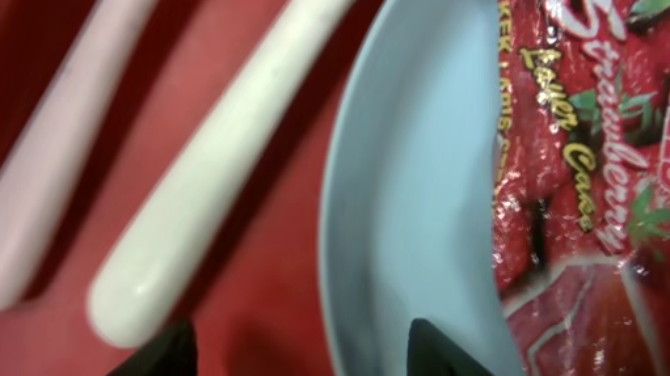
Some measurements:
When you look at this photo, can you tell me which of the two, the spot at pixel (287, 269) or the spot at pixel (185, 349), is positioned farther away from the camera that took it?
The spot at pixel (287, 269).
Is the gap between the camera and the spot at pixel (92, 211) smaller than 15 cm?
Yep.
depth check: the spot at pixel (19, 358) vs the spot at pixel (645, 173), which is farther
The spot at pixel (19, 358).
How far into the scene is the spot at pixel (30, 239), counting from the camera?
10.3 cm.
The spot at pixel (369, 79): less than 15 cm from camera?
Yep.
